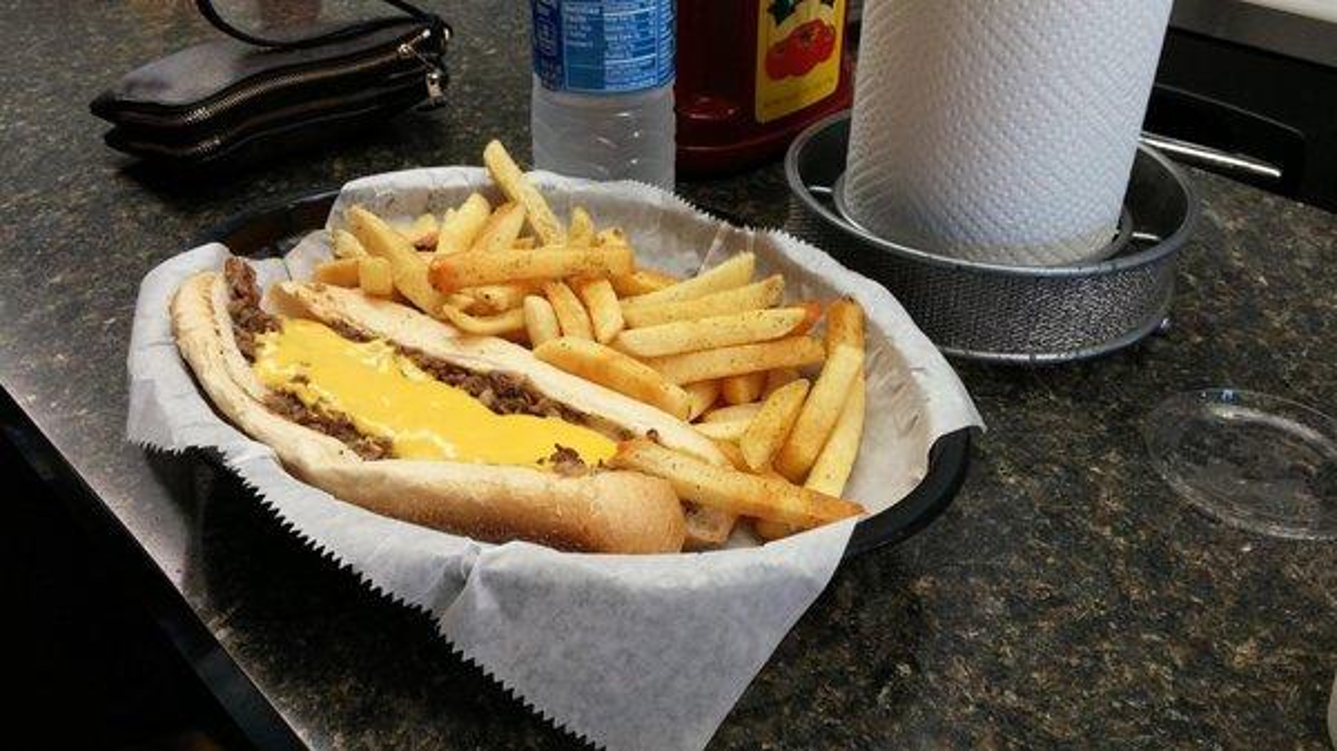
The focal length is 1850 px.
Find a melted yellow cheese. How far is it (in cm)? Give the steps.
Pixel: (411, 400)
Endpoints: (259, 350), (598, 462)
Span in pixels = √((598 − 259)² + (462 − 350)²) = 357 px
True span ≈ 13.2 cm
Depth = focal length × true span ÷ span in pixels = 1850 × 13.2 ÷ 357 = 68.4 cm
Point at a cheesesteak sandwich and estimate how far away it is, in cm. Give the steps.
Pixel: (431, 415)
Endpoints: (172, 317), (685, 518)
Span in pixels = √((685 − 172)² + (518 − 317)²) = 551 px
True span ≈ 20.1 cm
Depth = focal length × true span ÷ span in pixels = 1850 × 20.1 ÷ 551 = 67.5 cm
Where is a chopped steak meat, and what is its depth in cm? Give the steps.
Pixel: (339, 424)
Endpoints: (232, 326), (589, 469)
Span in pixels = √((589 − 232)² + (469 − 326)²) = 385 px
True span ≈ 14.6 cm
Depth = focal length × true span ÷ span in pixels = 1850 × 14.6 ÷ 385 = 70.2 cm
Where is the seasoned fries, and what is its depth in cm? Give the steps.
Pixel: (645, 342)
Endpoints: (350, 208), (854, 453)
Span in pixels = √((854 − 350)² + (453 − 208)²) = 560 px
True span ≈ 21.9 cm
Depth = focal length × true span ÷ span in pixels = 1850 × 21.9 ÷ 560 = 72.3 cm
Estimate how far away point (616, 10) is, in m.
0.810
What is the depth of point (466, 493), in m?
0.628
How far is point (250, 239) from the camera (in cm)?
79.5
